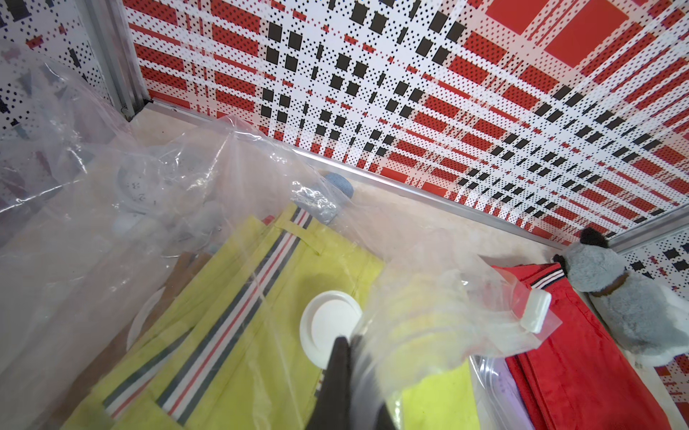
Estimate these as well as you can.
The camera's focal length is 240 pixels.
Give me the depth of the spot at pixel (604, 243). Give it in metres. 0.550 metres
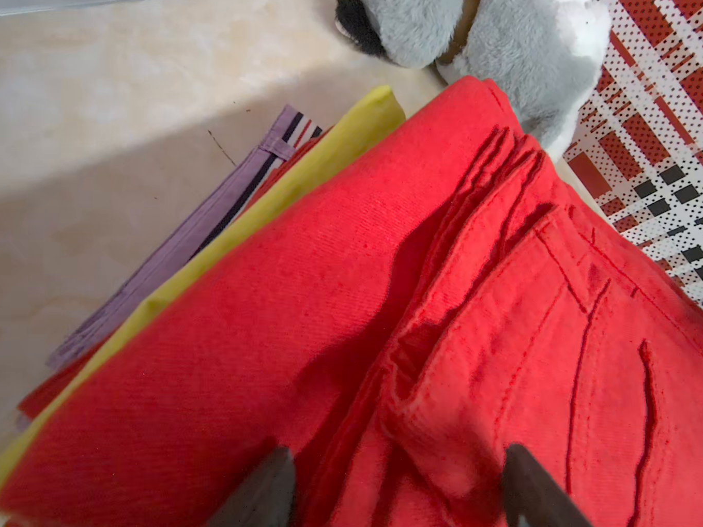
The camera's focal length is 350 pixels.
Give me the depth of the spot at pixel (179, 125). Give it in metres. 0.232 metres
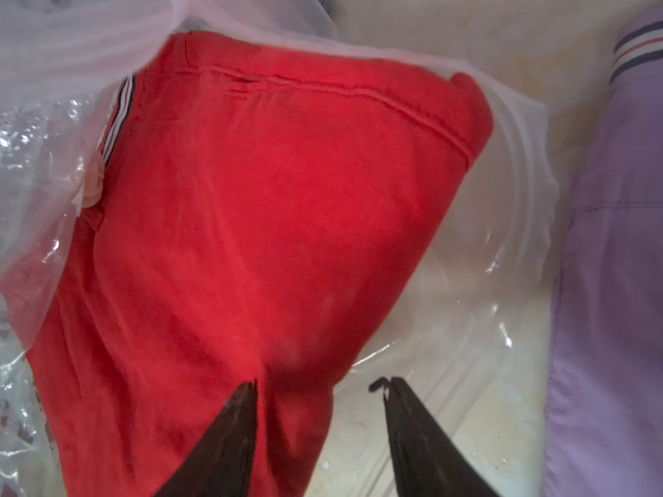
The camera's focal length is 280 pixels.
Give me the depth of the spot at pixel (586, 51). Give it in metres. 0.177 metres
